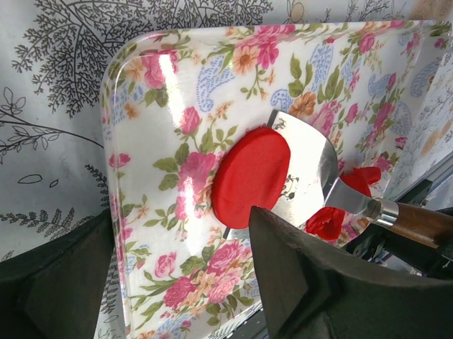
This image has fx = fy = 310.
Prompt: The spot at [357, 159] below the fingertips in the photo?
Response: no

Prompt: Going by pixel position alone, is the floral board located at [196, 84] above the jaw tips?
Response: yes

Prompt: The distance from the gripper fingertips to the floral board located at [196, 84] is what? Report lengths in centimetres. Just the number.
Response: 6.1

